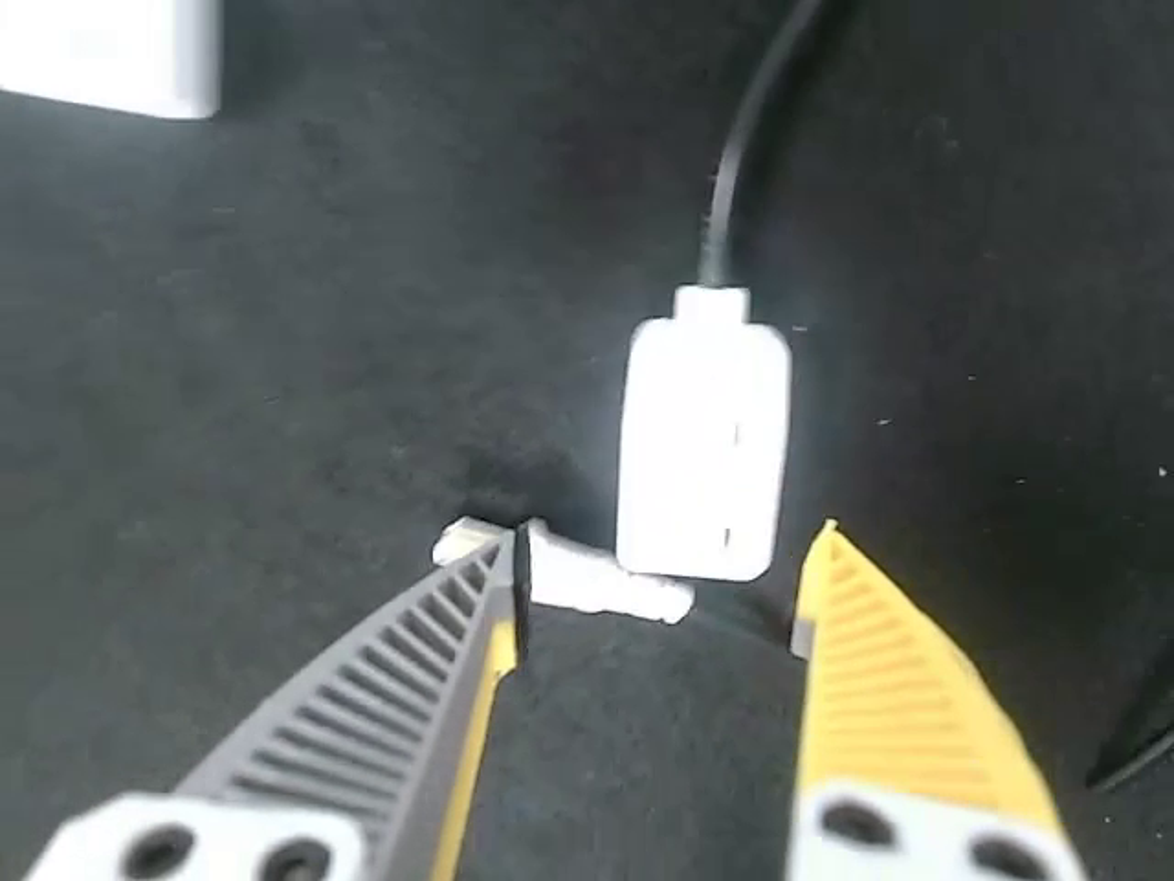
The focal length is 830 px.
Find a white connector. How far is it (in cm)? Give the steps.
Location: (707, 395)
Edge pixels: (692, 574), (717, 289)
Apparent span = √((717 − 692)² + (574 − 289)²) = 286 px
Physical span ≈ 5.0 cm
Depth = focal length × physical span ÷ apparent span = 830 × 5.0 ÷ 286 = 14.5 cm
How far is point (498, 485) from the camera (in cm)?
18.7
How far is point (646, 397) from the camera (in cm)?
14.2
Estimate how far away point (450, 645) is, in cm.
10.2
